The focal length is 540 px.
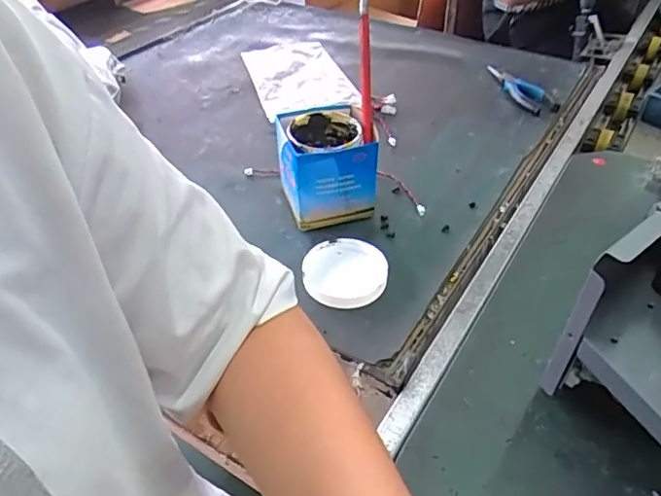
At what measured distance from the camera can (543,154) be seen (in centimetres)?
75.8

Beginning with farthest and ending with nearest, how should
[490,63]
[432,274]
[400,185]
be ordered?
[490,63] → [400,185] → [432,274]

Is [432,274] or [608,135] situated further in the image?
[608,135]

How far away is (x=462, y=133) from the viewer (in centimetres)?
80.7

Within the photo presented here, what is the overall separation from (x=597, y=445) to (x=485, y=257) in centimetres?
23.3

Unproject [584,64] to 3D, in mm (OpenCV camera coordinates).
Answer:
(444, -320, 951)

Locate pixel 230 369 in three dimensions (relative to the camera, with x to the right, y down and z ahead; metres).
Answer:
(-0.057, 0.070, 0.313)

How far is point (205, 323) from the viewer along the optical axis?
290 millimetres

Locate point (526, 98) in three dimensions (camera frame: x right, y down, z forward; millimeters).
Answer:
(306, -233, 850)

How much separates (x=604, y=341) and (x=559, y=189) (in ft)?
1.134

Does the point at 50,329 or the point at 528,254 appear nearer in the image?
the point at 50,329

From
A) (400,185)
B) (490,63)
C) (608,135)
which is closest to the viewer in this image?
(400,185)

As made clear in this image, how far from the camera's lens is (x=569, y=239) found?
1.946 ft

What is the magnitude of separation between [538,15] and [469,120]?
710 millimetres

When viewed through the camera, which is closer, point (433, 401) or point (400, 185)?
point (433, 401)

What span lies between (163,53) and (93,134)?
89.0cm

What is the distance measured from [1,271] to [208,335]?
0.119 meters

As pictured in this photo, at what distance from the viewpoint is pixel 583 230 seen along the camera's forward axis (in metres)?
0.605

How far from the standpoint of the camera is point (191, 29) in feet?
3.632

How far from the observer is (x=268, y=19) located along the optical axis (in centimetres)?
114.3

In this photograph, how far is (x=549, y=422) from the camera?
437 mm

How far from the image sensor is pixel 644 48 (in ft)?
3.683

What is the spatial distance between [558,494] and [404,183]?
40.6 centimetres
